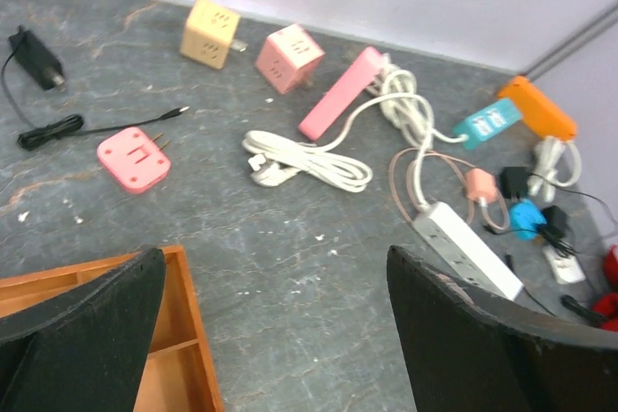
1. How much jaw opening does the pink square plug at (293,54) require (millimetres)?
81 millimetres
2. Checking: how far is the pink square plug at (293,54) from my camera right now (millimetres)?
495 millimetres
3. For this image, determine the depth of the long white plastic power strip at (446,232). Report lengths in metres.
0.490 metres
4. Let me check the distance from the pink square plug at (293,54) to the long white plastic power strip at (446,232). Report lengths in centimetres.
30.3 centimetres
